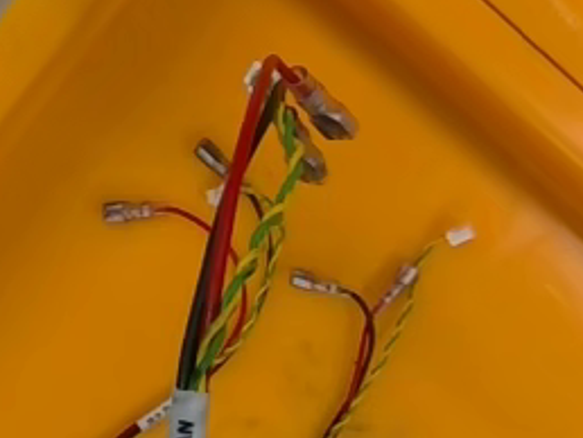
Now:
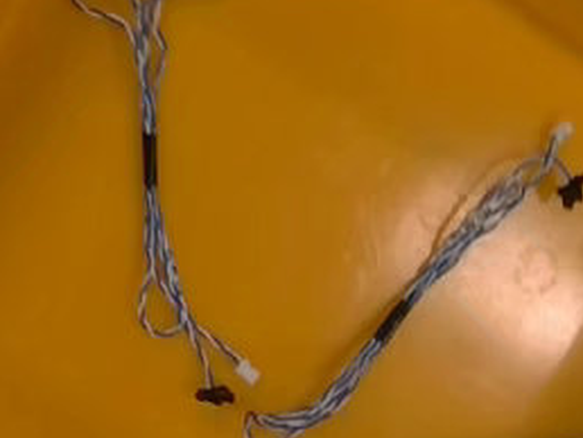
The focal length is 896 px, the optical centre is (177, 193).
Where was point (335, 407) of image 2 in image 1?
out of view
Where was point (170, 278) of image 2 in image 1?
out of view
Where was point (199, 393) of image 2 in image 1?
out of view
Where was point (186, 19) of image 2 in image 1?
out of view
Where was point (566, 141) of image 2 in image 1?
out of view
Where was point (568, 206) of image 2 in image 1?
out of view
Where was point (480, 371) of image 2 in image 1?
out of view
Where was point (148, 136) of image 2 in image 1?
out of view
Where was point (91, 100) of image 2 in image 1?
out of view
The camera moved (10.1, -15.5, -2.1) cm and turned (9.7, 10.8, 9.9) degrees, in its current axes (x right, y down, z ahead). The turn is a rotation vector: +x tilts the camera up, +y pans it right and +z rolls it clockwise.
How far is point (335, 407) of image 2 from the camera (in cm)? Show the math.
In image 1: out of view, so can't triangulate
Estimated depth ≈ 34.2 cm
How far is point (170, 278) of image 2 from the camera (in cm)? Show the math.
In image 1: out of view, so can't triangulate
Estimated depth ≈ 33.0 cm
